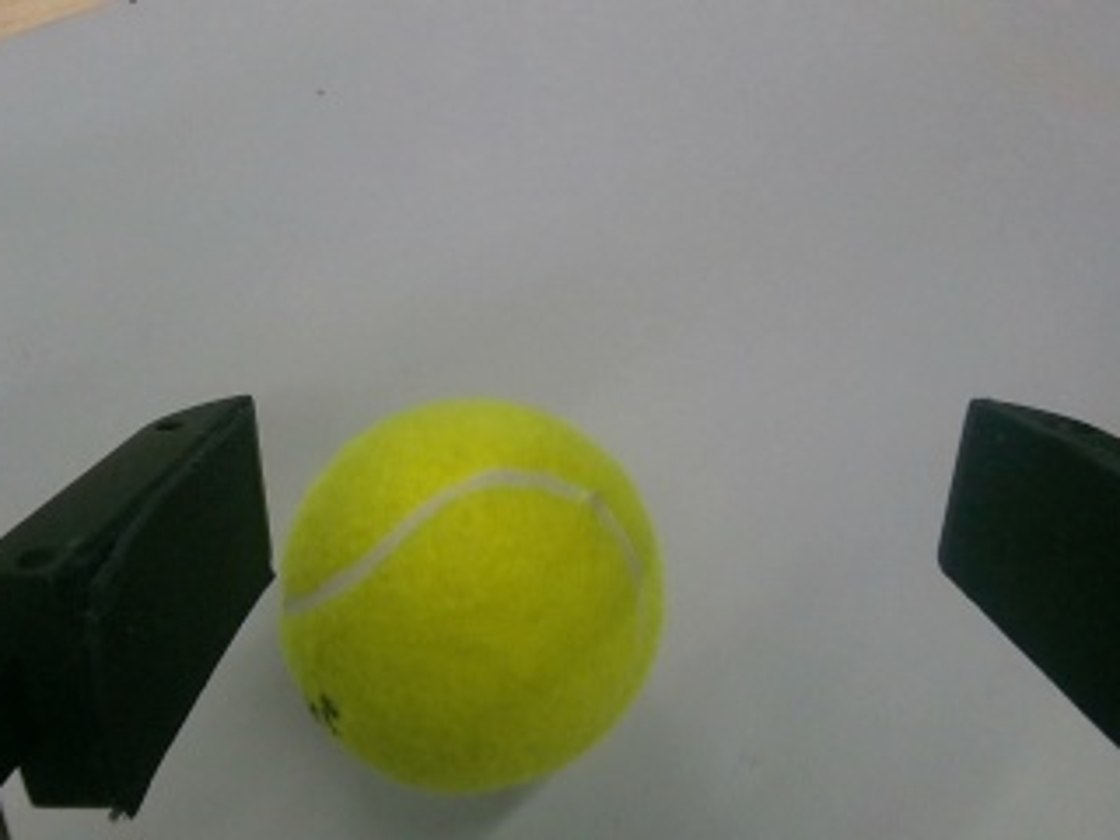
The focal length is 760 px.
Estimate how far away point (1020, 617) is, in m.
0.09
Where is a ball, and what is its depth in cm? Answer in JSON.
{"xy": [474, 596], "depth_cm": 10.6}
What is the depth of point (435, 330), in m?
0.19
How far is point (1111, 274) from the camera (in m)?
0.25
